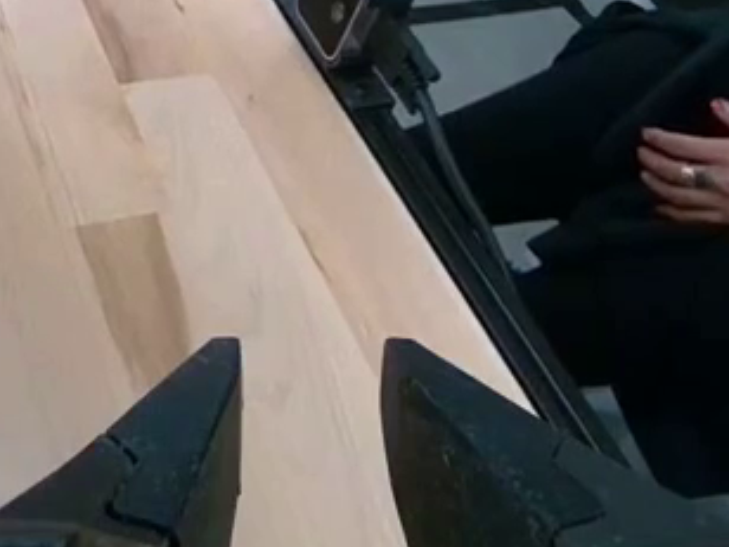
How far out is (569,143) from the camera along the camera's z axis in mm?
783

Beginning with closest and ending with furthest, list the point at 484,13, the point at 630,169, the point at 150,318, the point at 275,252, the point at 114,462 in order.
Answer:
the point at 114,462 < the point at 150,318 < the point at 275,252 < the point at 630,169 < the point at 484,13

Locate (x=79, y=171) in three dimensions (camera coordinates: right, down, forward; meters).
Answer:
(-0.109, -0.039, 0.280)

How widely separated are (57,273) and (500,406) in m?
0.206

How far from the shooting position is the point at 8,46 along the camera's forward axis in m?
0.306

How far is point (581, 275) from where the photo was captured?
0.767 m

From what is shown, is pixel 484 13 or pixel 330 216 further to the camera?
pixel 484 13

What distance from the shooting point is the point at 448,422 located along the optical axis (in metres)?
0.081

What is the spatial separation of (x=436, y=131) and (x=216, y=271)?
0.116 meters

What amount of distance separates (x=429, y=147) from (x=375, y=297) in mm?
89

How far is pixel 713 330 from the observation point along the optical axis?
698mm

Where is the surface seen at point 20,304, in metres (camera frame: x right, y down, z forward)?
(-0.114, 0.010, 0.241)

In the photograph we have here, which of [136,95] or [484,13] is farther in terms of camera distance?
[484,13]

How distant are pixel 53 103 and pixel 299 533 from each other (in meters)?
0.193

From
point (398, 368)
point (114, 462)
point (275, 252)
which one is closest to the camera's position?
point (114, 462)

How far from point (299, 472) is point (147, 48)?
0.201 m

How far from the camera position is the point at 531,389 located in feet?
0.941

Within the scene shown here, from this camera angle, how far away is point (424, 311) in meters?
0.292

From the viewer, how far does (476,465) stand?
0.075 m

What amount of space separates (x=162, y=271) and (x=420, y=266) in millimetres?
100

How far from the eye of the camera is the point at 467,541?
7.9cm

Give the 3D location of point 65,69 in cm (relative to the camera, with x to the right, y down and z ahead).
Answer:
(-12.7, -8.7, 30.8)
